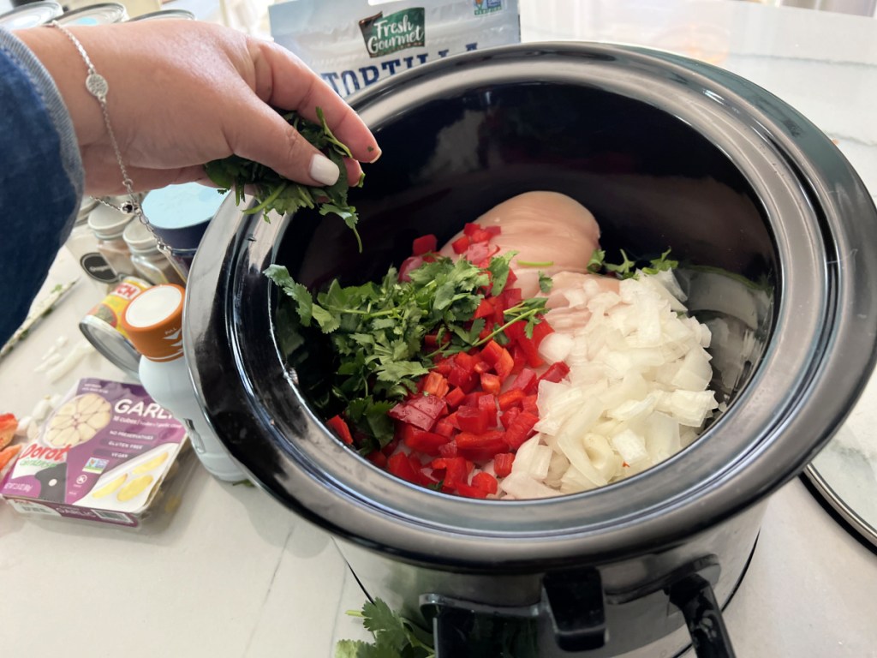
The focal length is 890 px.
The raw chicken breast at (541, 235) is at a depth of 54 cm.
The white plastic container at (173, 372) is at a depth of 50 cm.
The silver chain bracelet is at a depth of 36 cm.
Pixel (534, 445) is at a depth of 45 cm.
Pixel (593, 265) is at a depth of 55 cm.
